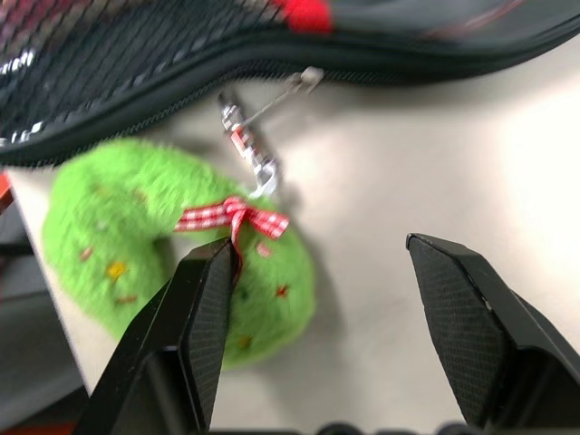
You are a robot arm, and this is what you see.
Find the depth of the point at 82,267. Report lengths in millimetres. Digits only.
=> 102
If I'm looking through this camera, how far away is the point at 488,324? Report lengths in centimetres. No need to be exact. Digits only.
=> 7
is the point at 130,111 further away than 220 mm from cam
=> Nope.
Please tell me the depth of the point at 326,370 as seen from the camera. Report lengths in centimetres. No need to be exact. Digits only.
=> 12
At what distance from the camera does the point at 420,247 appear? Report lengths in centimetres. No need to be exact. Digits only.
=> 10
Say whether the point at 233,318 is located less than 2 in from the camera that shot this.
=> Nope.
